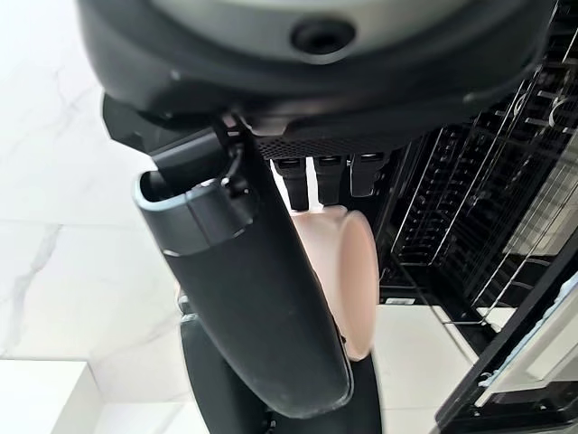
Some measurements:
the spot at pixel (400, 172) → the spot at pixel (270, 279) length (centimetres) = 41
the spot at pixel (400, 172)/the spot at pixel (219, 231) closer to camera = spot at pixel (219, 231)
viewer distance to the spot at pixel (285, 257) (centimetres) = 7
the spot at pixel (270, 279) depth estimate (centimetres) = 7
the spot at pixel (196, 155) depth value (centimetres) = 6
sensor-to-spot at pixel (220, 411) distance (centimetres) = 15
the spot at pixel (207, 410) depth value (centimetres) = 15
